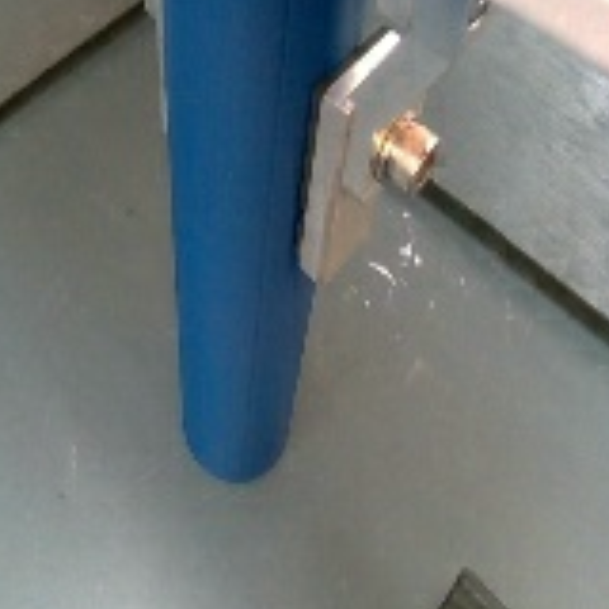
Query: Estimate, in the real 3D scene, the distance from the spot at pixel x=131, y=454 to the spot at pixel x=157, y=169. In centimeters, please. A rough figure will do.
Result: around 11 cm
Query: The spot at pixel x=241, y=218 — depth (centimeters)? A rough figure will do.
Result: around 14 cm
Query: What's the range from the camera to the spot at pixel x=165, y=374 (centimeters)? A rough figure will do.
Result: around 23 cm
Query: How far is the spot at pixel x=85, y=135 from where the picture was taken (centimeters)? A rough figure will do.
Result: around 28 cm
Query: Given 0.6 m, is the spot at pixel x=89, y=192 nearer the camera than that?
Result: yes
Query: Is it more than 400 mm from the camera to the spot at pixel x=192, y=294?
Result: no
